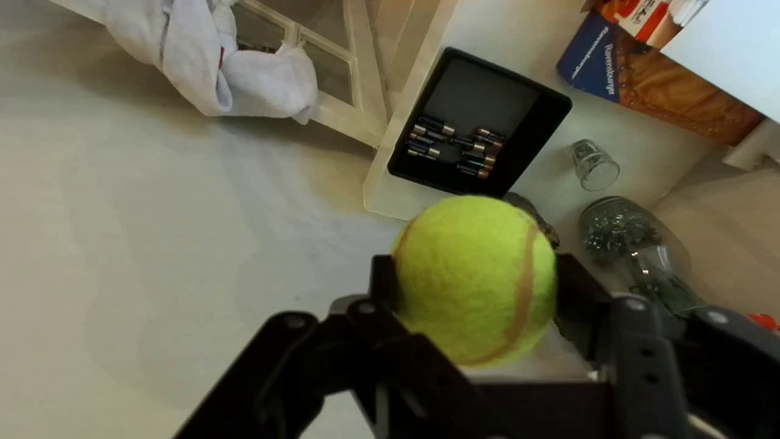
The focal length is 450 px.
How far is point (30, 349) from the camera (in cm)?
37.1
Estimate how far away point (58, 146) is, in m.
0.521
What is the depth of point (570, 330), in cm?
14.8
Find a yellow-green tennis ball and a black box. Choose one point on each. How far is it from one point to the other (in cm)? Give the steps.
Yellow-green tennis ball: pixel (475, 292), depth ≈ 14.1 cm
Black box: pixel (487, 91), depth ≈ 53.6 cm
Difference across the image ≈ 20.0 cm
Depth difference = 53.6 − 14.1 = 39.5 cm
Straight-line distance = √(difference across the image² + depth difference²) = √(20.0² + 39.5²) = 44.3 cm
